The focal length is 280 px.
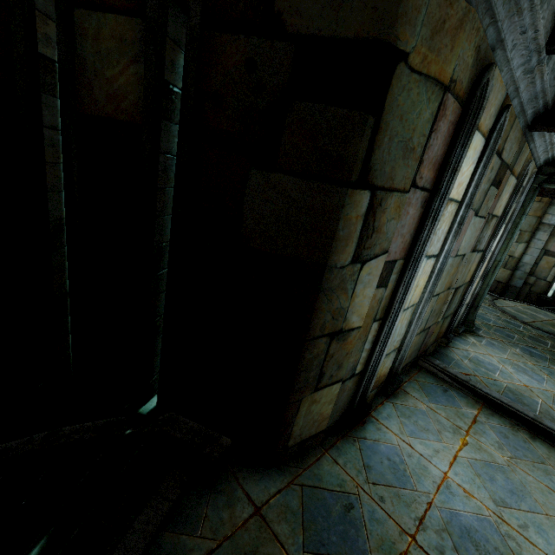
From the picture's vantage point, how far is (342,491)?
8.51ft

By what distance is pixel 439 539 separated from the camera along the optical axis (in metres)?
2.38

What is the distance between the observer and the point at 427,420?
12.2 feet

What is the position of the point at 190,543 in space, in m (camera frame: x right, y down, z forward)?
(-0.63, 1.93, 2.01)

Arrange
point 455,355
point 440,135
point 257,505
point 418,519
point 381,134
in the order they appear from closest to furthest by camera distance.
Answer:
point 381,134 < point 440,135 < point 257,505 < point 418,519 < point 455,355

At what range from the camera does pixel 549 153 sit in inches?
207

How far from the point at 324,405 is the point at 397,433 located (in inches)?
53.4

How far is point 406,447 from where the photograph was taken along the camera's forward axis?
10.5ft

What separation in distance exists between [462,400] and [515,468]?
42.6 inches

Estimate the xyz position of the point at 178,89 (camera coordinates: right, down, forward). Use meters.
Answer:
(-0.73, -1.38, 2.04)

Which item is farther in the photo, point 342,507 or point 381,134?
point 342,507

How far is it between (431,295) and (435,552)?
2.56 m

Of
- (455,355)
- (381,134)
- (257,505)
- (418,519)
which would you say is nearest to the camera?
(381,134)

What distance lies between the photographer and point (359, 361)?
9.38 ft

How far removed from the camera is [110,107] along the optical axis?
198 cm

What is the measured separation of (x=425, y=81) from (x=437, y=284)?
2559 millimetres

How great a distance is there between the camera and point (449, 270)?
399 centimetres

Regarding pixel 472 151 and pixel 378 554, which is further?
pixel 472 151

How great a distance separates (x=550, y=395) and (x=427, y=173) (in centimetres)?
540

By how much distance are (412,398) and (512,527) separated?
159 cm

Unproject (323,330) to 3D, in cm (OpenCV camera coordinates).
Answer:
(37, 43, 223)

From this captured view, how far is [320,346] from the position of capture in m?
2.29

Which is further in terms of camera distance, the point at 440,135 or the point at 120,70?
the point at 440,135
